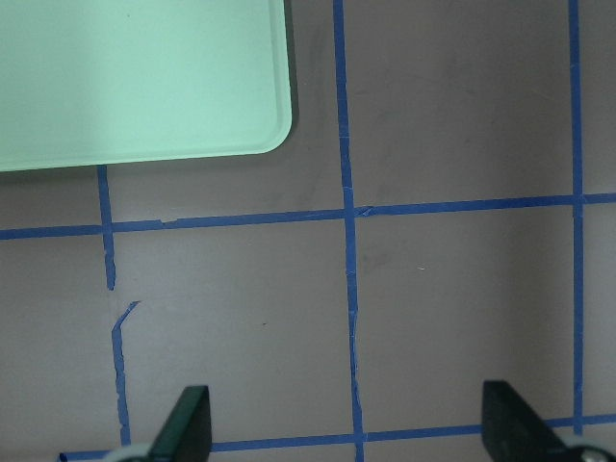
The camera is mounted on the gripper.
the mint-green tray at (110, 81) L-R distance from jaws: 20.9 cm left
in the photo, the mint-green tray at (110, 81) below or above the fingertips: above
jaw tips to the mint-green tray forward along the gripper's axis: 29.0 cm
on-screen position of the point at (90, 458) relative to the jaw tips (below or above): below
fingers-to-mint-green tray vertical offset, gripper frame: 17.5 cm up
